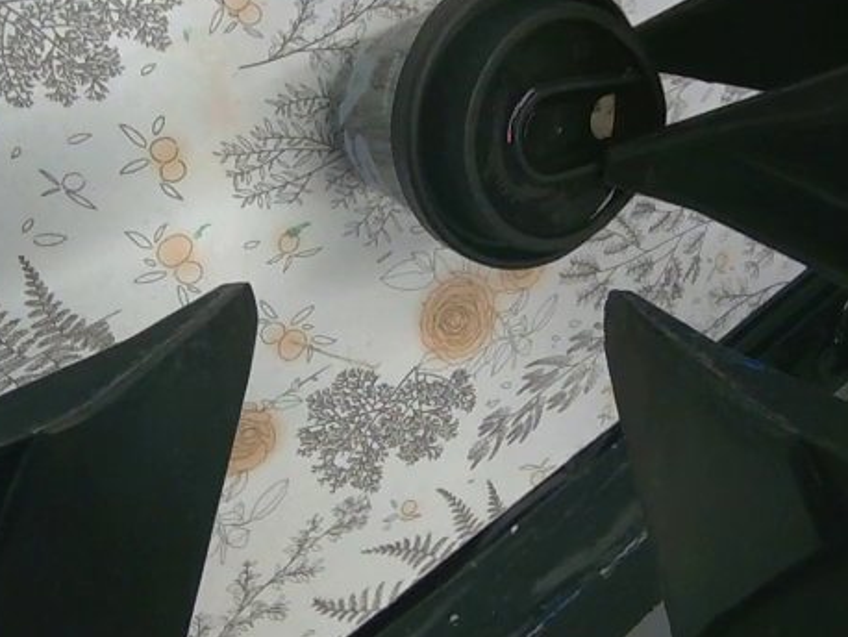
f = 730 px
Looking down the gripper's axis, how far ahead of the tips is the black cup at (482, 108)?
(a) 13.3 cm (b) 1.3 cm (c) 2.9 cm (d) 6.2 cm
d
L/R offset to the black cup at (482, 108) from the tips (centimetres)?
Right 1.4 cm.
